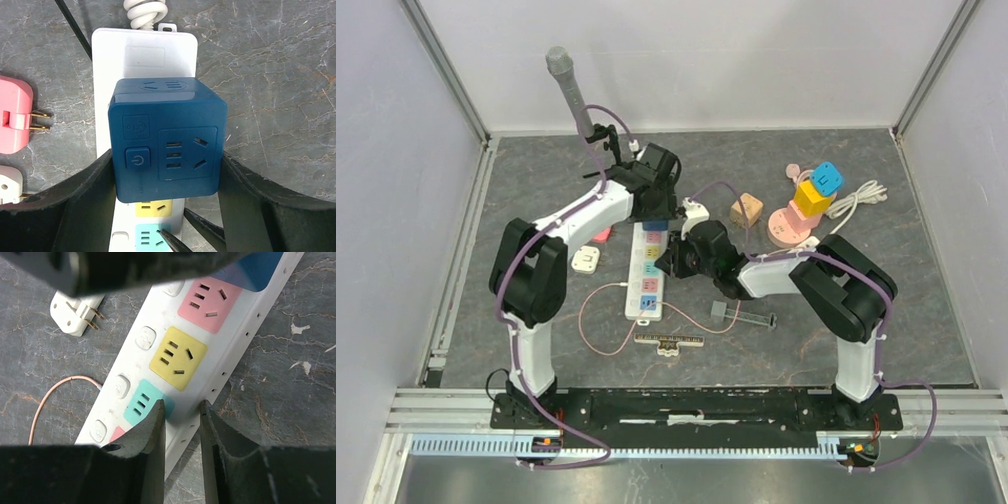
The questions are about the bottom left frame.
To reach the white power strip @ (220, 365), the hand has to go right.
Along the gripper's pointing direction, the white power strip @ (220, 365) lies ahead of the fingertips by 0.012 metres.
